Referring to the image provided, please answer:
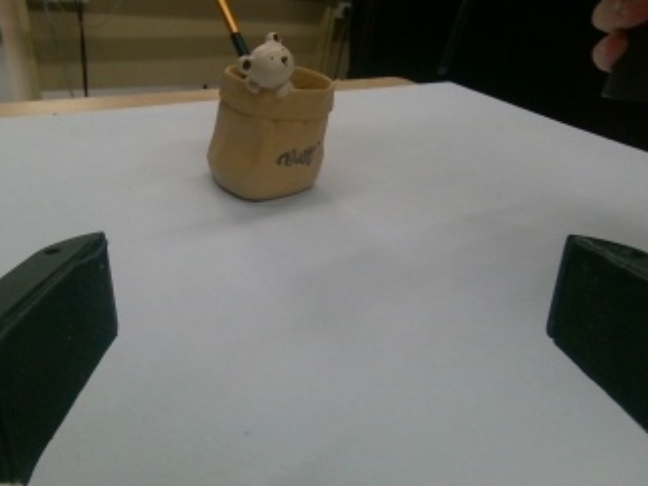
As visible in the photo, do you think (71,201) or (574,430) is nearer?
(574,430)

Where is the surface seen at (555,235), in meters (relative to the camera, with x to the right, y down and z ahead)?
(0.174, -0.005, 0.347)

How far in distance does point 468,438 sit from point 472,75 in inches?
49.82

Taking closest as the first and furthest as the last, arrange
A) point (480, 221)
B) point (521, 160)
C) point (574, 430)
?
point (574, 430), point (480, 221), point (521, 160)

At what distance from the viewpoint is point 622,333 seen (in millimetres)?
82

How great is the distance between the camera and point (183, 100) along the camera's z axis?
0.509 meters

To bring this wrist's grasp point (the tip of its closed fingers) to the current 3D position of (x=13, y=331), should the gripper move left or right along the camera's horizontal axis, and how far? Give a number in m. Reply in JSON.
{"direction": "left", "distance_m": 0.043}

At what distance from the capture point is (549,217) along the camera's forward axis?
372mm

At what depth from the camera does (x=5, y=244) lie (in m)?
0.221

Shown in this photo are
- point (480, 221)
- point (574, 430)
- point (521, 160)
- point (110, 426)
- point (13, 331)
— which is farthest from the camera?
point (521, 160)

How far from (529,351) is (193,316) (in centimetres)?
17.0

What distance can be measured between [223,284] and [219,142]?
116 mm

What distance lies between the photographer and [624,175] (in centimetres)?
48.9

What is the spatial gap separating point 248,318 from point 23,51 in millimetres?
1566

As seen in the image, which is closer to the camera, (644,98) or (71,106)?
(644,98)

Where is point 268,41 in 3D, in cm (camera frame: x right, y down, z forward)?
(-3.3, -12.0, 25.9)

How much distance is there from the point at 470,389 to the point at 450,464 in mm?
42

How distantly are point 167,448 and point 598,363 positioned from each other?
0.443 ft

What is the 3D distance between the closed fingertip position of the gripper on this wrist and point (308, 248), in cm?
16.0

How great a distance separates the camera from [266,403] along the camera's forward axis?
0.175 m

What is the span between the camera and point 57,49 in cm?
131.0

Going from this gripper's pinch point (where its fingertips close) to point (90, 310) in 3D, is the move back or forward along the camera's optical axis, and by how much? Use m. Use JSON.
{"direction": "back", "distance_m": 0.035}

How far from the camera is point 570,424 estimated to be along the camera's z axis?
0.655ft

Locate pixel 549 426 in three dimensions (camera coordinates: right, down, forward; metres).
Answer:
(0.096, 0.079, 0.197)

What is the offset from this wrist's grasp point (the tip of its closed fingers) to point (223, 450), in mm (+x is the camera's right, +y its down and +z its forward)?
(-36, 73, 43)

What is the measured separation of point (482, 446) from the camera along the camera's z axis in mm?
181

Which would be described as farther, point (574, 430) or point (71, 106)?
point (71, 106)
